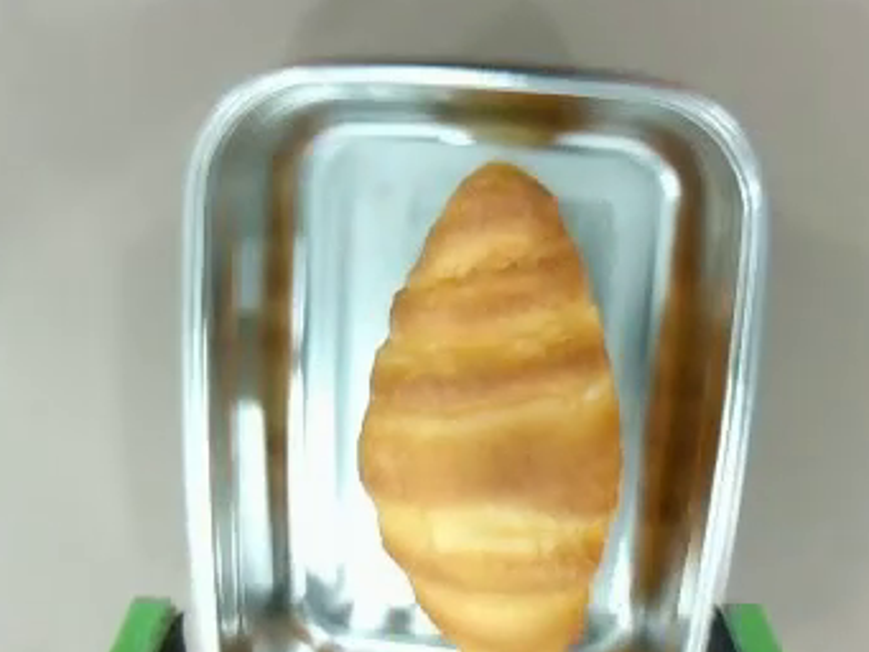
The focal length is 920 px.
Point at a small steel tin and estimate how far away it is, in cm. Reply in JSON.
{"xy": [322, 166], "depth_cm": 24.8}
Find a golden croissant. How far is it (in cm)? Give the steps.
Position in the image: (493, 413)
Edges: (363, 426), (617, 426)
Apparent span = 617 - 363 = 254 px
True span: about 6.3 cm
Depth = focal length * true span / apparent span = 920 * 6.3 / 254 = 22.8 cm
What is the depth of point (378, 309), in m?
0.258
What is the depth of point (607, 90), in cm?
18.8
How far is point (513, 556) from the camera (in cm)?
22.3
